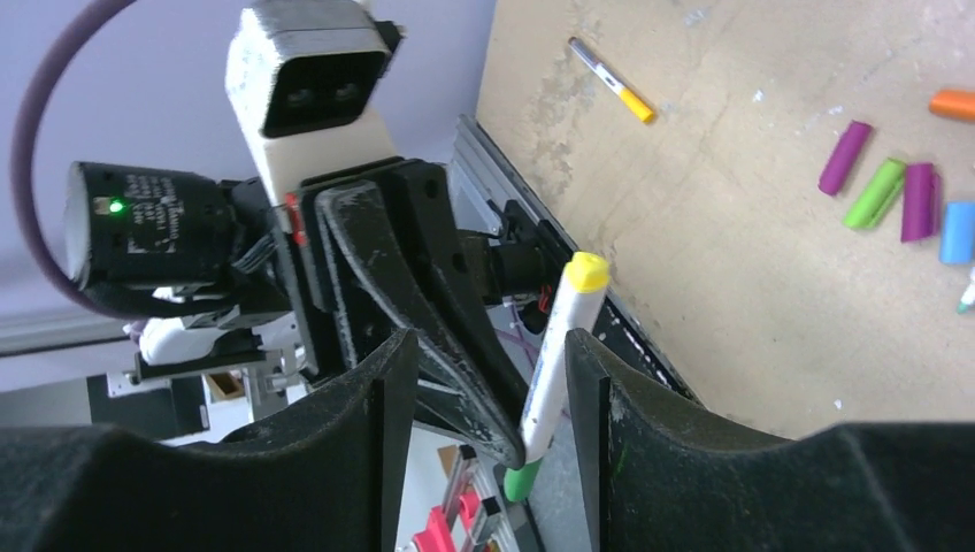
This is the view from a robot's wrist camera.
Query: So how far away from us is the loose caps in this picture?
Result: 25.6 cm.
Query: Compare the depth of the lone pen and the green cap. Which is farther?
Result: The lone pen.
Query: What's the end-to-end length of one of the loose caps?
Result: 4.0 cm.
